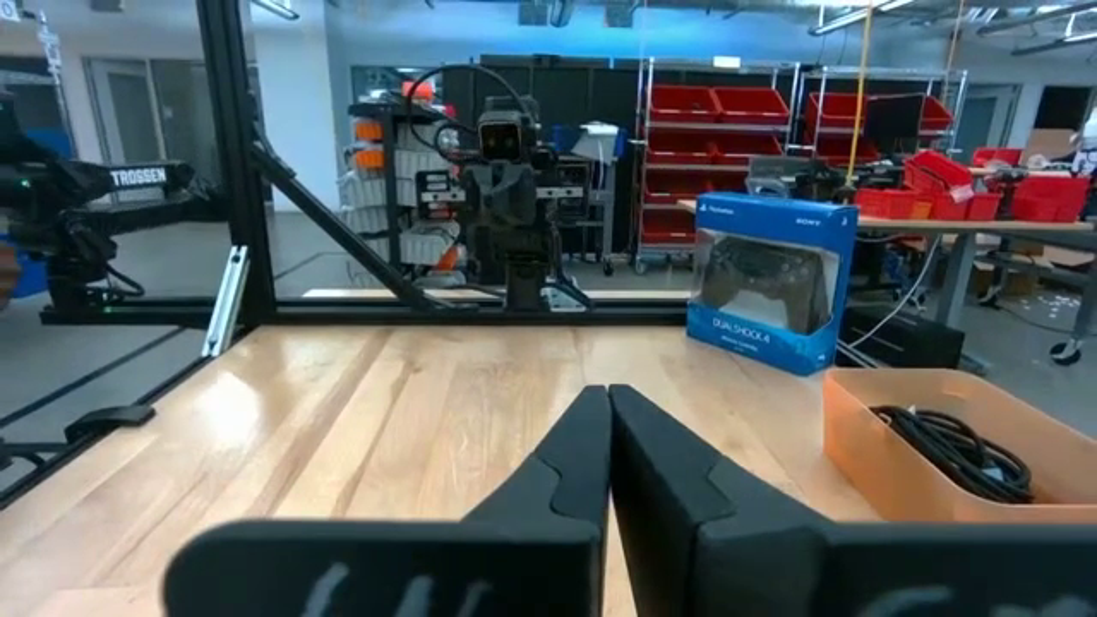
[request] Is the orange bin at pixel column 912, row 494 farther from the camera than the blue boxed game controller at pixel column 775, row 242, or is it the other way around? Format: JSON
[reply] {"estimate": "blue boxed game controller"}
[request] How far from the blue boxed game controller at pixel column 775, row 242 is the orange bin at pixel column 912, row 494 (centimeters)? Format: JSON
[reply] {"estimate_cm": 32.2}
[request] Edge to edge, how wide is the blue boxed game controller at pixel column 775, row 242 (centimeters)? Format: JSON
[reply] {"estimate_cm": 17.3}
